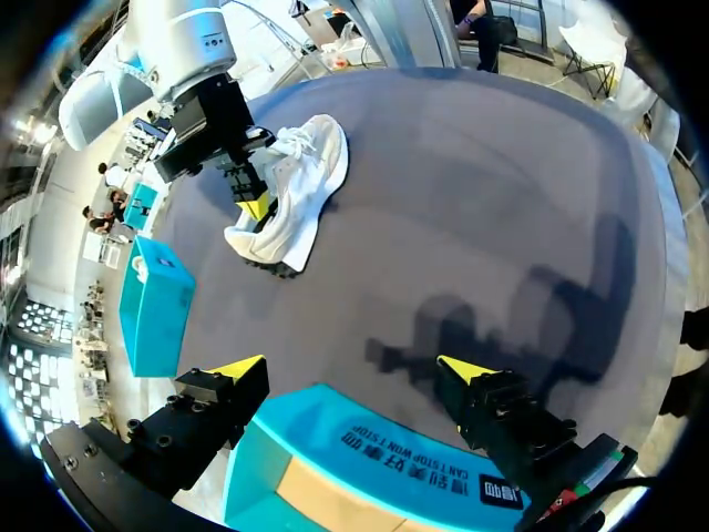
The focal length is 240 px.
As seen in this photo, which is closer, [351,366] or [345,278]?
[351,366]

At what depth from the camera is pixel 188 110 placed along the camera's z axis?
0.141 meters

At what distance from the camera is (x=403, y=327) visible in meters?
0.271

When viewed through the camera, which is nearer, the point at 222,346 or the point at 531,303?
the point at 531,303

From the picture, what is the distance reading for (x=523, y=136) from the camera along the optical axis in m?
0.246

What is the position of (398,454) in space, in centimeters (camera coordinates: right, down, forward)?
(4.5, 18.0, 17.5)

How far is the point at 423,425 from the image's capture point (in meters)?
0.230

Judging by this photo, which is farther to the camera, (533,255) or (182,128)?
(533,255)

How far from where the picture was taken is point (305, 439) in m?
0.163

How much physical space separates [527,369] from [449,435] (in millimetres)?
120

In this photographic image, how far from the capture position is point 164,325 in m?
0.423

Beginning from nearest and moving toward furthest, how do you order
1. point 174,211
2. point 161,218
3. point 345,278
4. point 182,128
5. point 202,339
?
point 182,128 < point 345,278 < point 202,339 < point 174,211 < point 161,218

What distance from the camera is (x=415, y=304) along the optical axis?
27.1 cm

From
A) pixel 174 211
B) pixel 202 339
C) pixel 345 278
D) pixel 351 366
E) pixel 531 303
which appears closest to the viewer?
pixel 531 303

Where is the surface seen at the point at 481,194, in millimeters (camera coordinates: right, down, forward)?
(170, -101, 263)

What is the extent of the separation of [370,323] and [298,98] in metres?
0.600

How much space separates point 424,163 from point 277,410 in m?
0.363

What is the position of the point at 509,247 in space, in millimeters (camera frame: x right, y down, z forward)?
(189, -29, 236)

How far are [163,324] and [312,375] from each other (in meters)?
0.418

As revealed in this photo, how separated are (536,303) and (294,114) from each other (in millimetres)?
622

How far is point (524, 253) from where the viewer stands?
0.226 m

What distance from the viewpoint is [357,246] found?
32.1 centimetres

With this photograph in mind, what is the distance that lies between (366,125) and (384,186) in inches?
5.96
